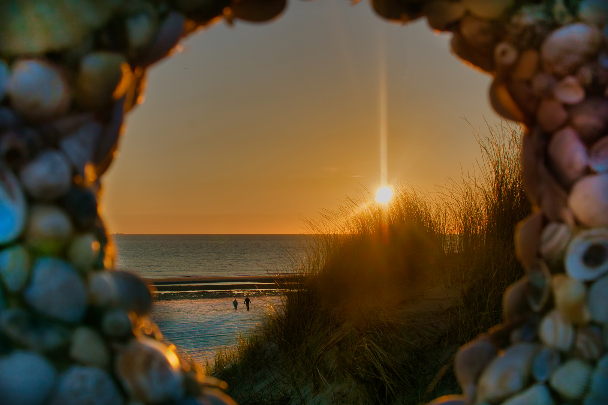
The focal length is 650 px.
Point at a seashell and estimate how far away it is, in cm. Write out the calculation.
Pixel: (150, 371)
Opposite edges: (124, 348), (180, 398)
Span in the image = √((180 - 124)² + (398 - 348)²) = 75 px
Actual span ≈ 3.2 cm
Distance from the camera = focal length · actual span / span in the image = 650 · 3.2 / 75 = 27.7 cm
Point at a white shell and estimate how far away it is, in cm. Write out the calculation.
Pixel: (38, 90)
Opposite edges: (12, 68), (64, 112)
Span in the image = √((64 - 12)² + (112 - 68)²) = 68 px
Actual span ≈ 3.0 cm
Distance from the camera = focal length · actual span / span in the image = 650 · 3.0 / 68 = 28.7 cm
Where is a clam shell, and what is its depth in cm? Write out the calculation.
Pixel: (56, 290)
Opposite edges: (34, 263), (81, 318)
Span in the image = √((81 - 34)² + (318 - 263)²) = 72 px
Actual span ≈ 3.1 cm
Distance from the camera = focal length · actual span / span in the image = 650 · 3.1 / 72 = 28.0 cm
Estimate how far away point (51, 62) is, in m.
0.29
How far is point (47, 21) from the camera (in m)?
0.29
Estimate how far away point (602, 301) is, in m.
0.30
